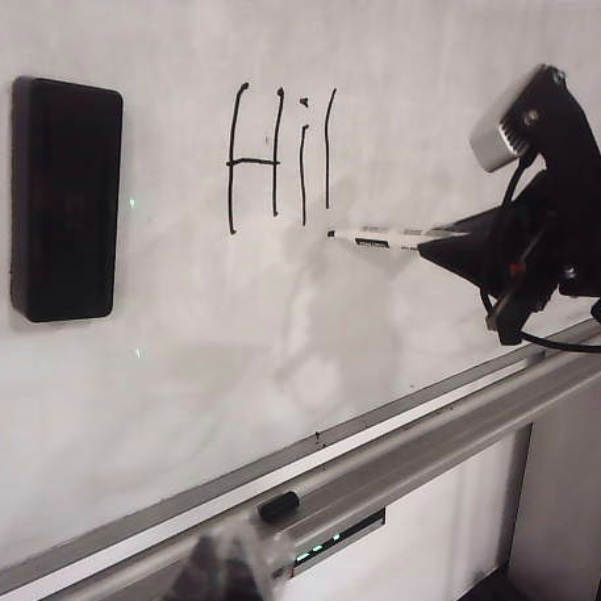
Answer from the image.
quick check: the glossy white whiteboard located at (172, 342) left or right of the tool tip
Left.

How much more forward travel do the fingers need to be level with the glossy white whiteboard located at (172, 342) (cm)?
28.6 cm.

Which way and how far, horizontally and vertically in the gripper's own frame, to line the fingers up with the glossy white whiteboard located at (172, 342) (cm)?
Left: 6.3 cm; down: 13.5 cm.

